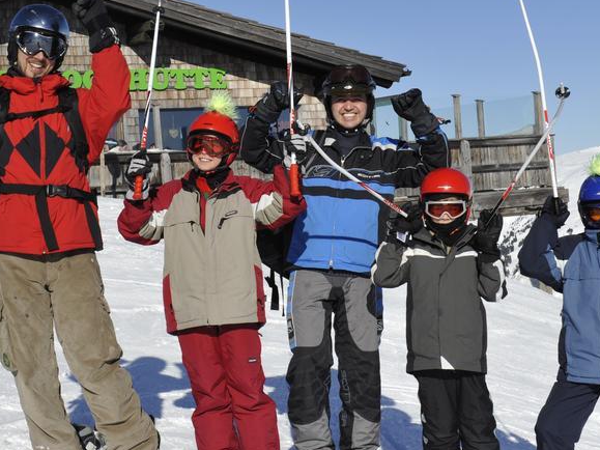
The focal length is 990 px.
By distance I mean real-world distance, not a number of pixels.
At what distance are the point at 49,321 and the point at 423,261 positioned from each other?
177 centimetres

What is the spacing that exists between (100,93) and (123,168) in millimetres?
13752

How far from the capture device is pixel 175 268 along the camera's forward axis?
468 centimetres

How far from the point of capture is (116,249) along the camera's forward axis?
13.9 m

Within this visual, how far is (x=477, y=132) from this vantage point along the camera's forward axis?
1985 cm

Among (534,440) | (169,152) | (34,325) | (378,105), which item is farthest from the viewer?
(169,152)

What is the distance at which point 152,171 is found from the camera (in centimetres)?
471

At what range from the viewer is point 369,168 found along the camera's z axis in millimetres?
5228

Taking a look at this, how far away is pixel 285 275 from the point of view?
525 centimetres

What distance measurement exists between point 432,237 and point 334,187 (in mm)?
633

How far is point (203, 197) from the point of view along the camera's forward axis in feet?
15.5

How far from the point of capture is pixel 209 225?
4666mm

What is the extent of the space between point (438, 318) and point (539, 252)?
1.84ft

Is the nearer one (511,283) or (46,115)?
(46,115)

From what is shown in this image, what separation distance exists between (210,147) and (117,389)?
1208mm

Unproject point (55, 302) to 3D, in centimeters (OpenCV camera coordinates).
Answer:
(-111, 35, 448)

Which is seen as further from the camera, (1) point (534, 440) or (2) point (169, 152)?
(2) point (169, 152)

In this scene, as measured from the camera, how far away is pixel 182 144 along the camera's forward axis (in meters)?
19.5

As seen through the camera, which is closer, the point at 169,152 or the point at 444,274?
the point at 444,274

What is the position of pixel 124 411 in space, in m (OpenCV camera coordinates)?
(-0.80, 0.85, 4.56)

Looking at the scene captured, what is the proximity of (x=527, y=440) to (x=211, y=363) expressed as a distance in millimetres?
2994

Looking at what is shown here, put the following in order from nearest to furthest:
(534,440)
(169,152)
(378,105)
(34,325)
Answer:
1. (34,325)
2. (534,440)
3. (378,105)
4. (169,152)

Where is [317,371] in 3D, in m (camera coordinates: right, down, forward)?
(0.09, 0.73, 4.99)
